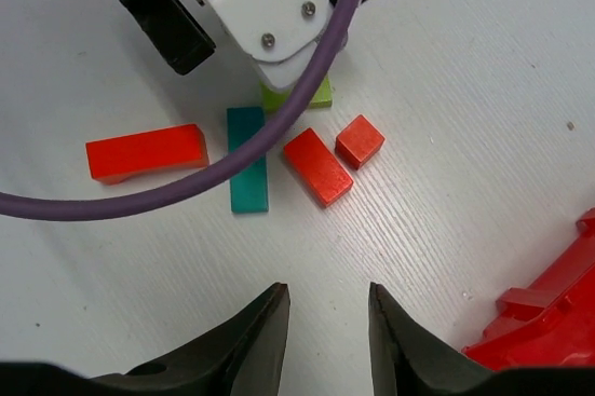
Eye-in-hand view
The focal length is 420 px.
[request] If the red block at (x=121, y=159) is struck on the side facing toward the teal bar, which way does it get knocked from the camera's view, left or right?
[reply] left
[request] On a slide of this picture viewed from its printed side, which way from the red block at (x=121, y=159) is the teal bar, right or left?
[reply] right
